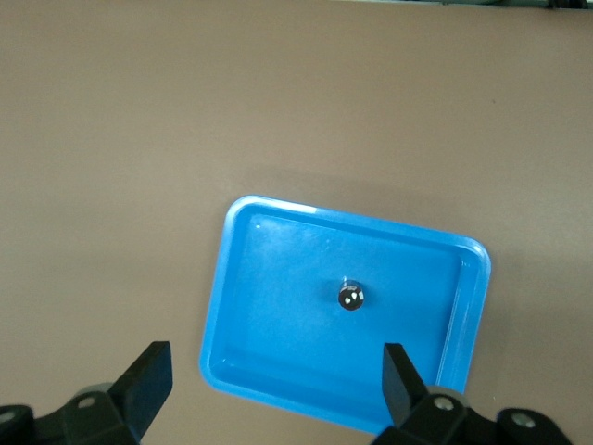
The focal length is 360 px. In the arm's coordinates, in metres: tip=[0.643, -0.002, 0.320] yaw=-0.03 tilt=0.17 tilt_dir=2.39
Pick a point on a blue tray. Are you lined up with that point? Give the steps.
Blue tray: pixel (283, 347)
Going straight down, the gripper lands at: (323, 278)
Gap right in the picture ≈ -0.058 m
Gap up in the picture ≈ -0.094 m
Picture right, in the arm's axes = (cos(yaw), sin(yaw)) = (cos(-0.03), sin(-0.03)) = (1.000, -0.030)
Picture up, in the arm's axes = (-sin(yaw), cos(yaw)) = (0.030, 1.000)
Move = gap right * picture right + gap up * picture up = -0.058 * (1.000, -0.030) + (-0.094) * (0.030, 1.000) = (-0.061, -0.092) m
Goal = tip + move = (0.643, -0.002) + (-0.061, -0.092) = (0.582, -0.094) m
Distance to move = sqrt((-0.061)^2 + (-0.092)^2) = 0.110 m
Lined up (within 0.02 m)? 0.110 >= 0.02, so no
